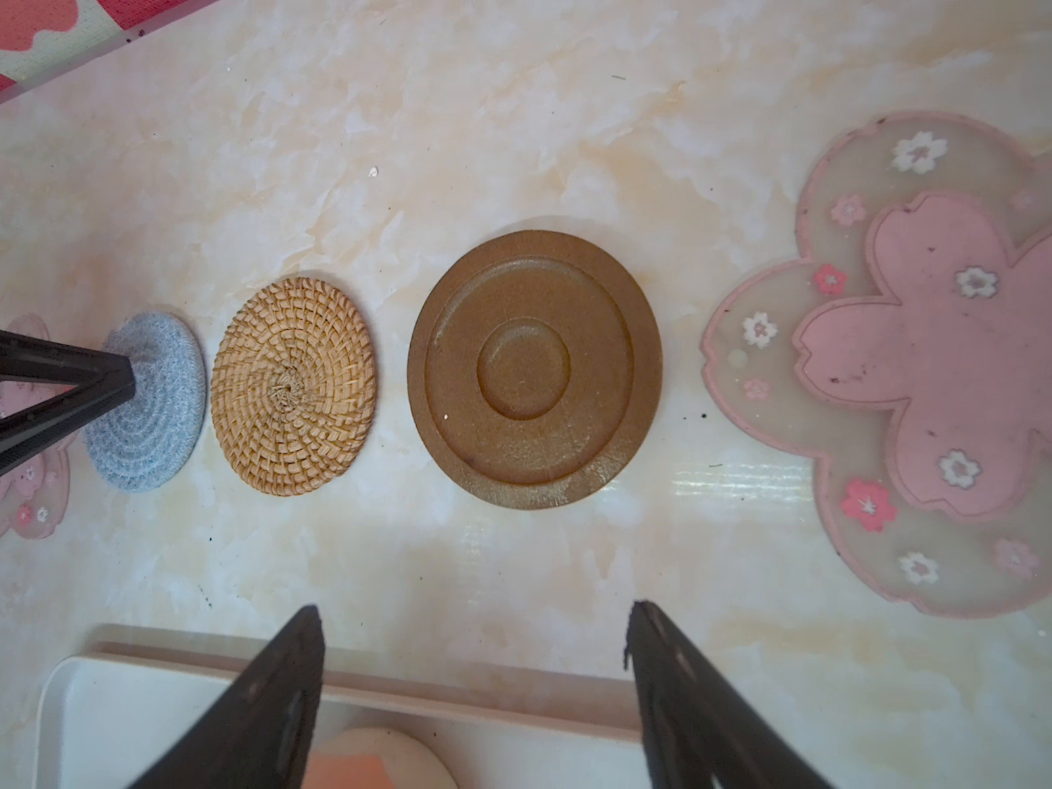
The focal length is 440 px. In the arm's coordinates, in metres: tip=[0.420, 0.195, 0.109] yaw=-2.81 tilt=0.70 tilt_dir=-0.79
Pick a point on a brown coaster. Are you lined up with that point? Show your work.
Brown coaster: pixel (536, 343)
Spot straight below the gripper: (551, 553)
Gap right in the picture ≈ -0.002 m
Gap up in the picture ≈ 0.081 m
Picture right, in the arm's axes = (cos(yaw), sin(yaw)) = (cos(-2.81), sin(-2.81)) = (-0.946, -0.326)
Picture up, in the arm's axes = (-sin(yaw), cos(yaw)) = (0.326, -0.946)
Move = gap right × picture right + gap up × picture up = -0.002 × (-0.946, -0.326) + 0.081 × (0.326, -0.946) = (0.028, -0.076) m
Goal = tip + move = (0.420, 0.195) + (0.028, -0.076) = (0.448, 0.119) m
Length of the move = √(0.028² + (-0.076)²) = 0.081 m
Lined up (within 0.02 m)? 0.081 ≥ 0.02, so no
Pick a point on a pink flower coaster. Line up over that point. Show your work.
Pink flower coaster: pixel (905, 354)
Spot straight below the gripper: (551, 553)
Gap right in the picture ≈ 0.122 m
Gap up in the picture ≈ 0.069 m
Picture right, in the arm's axes = (cos(yaw), sin(yaw)) = (cos(-2.81), sin(-2.81)) = (-0.946, -0.326)
Picture up, in the arm's axes = (-sin(yaw), cos(yaw)) = (0.326, -0.946)
Move = gap right × picture right + gap up × picture up = 0.122 × (-0.946, -0.326) + 0.069 × (0.326, -0.946) = (-0.093, -0.105) m
Goal = tip + move = (0.420, 0.195) + (-0.093, -0.105) = (0.327, 0.090) m
Length of the move = √((-0.093)² + (-0.105)²) = 0.140 m
Lined up already (within 0.02 m)? 0.140 ≥ 0.02, so no
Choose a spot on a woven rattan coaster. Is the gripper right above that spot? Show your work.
Woven rattan coaster: pixel (295, 373)
Spot straight below the gripper: (551, 553)
Gap right in the picture ≈ -0.131 m
Gap up in the picture ≈ 0.077 m
Picture right, in the arm's axes = (cos(yaw), sin(yaw)) = (cos(-2.81), sin(-2.81)) = (-0.946, -0.326)
Picture up, in the arm's axes = (-sin(yaw), cos(yaw)) = (0.326, -0.946)
Move = gap right × picture right + gap up × picture up = -0.131 × (-0.946, -0.326) + 0.077 × (0.326, -0.946) = (0.149, -0.030) m
Goal = tip + move = (0.420, 0.195) + (0.149, -0.030) = (0.569, 0.165) m
Length of the move = √(0.149² + (-0.030)²) = 0.152 m
Lined up (within 0.02 m)? 0.152 ≥ 0.02, so no
